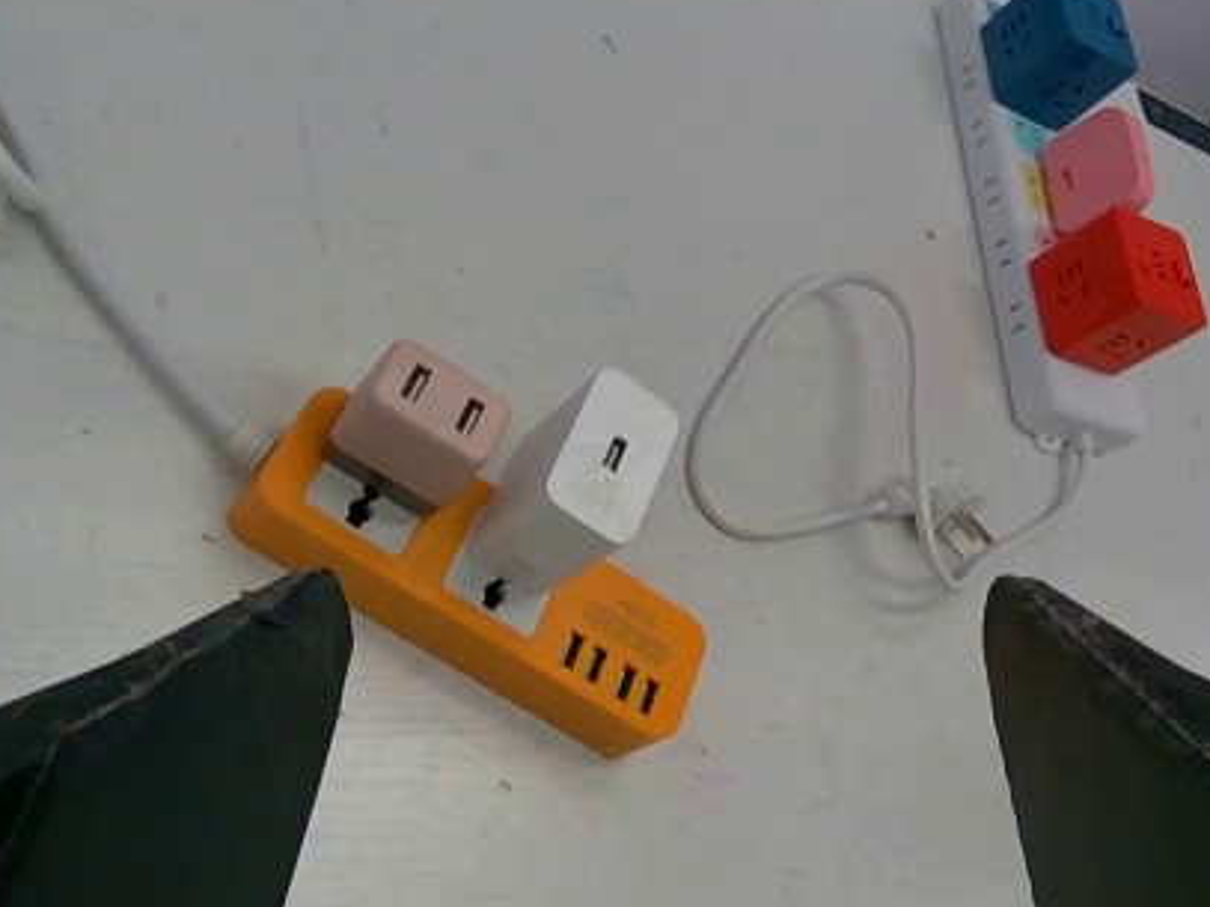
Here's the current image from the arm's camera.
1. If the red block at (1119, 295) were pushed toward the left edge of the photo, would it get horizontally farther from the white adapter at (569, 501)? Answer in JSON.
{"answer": "no"}
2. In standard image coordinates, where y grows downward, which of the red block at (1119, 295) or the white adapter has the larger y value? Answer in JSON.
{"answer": "the white adapter"}
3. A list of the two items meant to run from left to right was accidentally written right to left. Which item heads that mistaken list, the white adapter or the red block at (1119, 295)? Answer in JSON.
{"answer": "the red block"}
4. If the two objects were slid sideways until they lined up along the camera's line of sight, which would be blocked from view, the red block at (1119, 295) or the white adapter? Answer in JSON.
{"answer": "the red block"}
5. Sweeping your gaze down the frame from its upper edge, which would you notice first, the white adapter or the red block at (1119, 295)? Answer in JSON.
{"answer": "the red block"}
